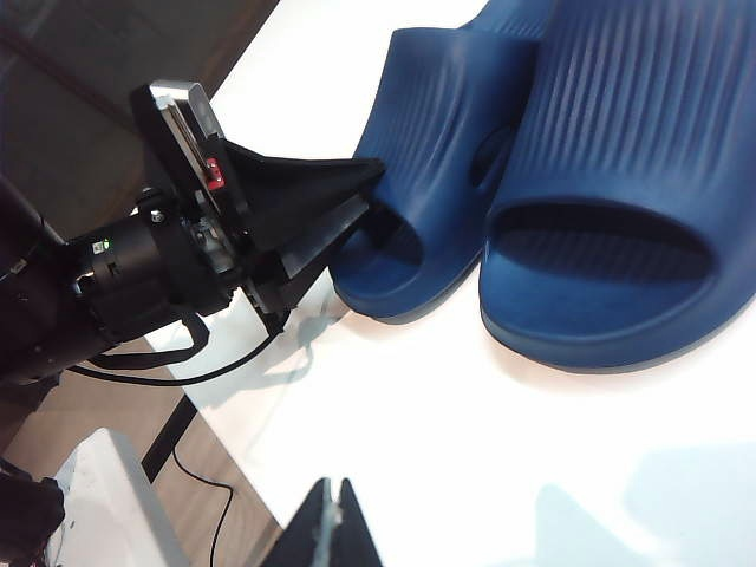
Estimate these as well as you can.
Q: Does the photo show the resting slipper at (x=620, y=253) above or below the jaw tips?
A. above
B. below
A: A
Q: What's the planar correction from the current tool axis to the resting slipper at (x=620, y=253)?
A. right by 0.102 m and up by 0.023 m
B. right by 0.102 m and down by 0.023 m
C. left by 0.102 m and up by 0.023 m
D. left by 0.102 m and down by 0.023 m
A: B
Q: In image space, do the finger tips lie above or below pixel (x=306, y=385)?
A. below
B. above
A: A
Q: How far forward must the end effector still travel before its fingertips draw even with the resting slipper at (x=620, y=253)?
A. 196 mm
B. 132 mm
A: B
